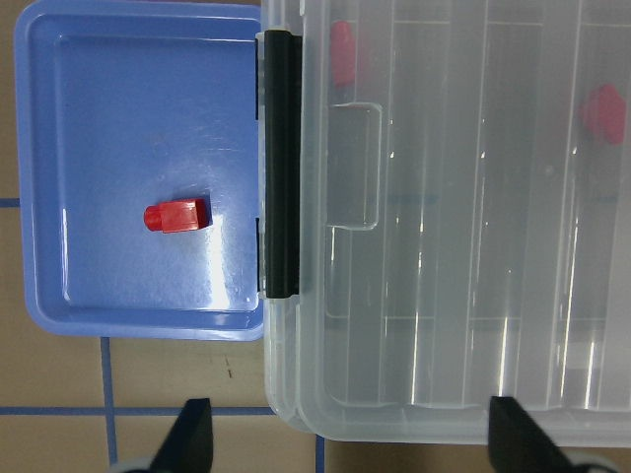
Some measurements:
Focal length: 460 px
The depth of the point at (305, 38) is 11.9 inches.
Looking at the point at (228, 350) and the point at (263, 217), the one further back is the point at (228, 350).
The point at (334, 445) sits 20.3 inches from the camera.
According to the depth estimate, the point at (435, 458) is 20.3 inches from the camera.
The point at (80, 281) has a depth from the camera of 19.3 inches.
